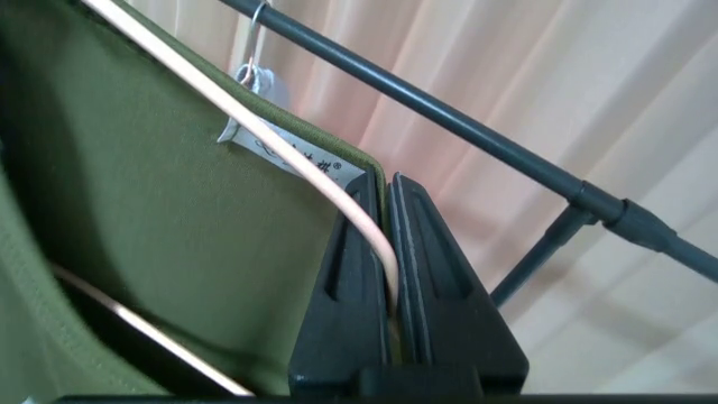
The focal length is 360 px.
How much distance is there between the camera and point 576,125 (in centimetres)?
49.2

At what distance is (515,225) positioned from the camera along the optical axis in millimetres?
605

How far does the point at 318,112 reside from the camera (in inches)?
25.14

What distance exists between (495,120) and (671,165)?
0.23 m

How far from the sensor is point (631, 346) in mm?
639

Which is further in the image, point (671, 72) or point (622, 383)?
point (622, 383)

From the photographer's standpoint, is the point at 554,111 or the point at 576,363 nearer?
the point at 554,111

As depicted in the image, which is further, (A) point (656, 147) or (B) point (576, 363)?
(B) point (576, 363)

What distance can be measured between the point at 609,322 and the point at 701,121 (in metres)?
0.36

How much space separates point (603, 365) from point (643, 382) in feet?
0.23

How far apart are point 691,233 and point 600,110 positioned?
9.14 inches

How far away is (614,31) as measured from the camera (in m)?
0.43

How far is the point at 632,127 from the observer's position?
47.0 cm

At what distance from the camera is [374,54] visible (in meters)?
0.55

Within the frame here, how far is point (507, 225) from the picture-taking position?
0.61m

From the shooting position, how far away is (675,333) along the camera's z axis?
59.8 centimetres

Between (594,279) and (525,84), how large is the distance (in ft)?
1.15

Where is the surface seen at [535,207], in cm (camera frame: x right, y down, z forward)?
(28.4, 0.6, 57.8)

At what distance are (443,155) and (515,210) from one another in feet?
0.48

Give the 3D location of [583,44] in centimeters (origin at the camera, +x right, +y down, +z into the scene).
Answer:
(28.2, -19.7, 44.7)

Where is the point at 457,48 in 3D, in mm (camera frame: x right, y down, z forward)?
(139, -214, 502)
